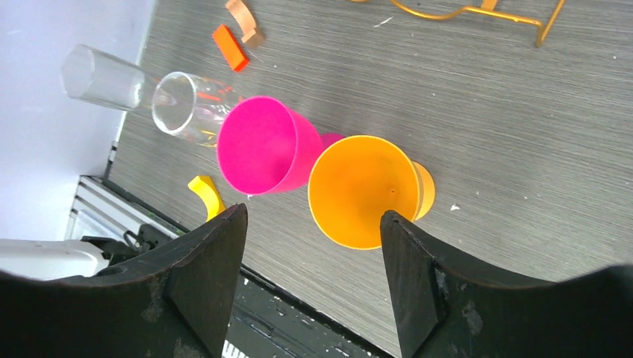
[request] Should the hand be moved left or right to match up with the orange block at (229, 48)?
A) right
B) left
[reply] B)
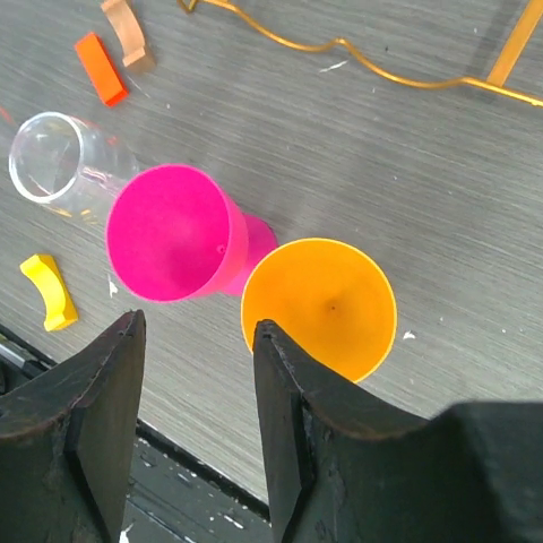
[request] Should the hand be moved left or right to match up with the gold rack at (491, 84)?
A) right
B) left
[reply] A)
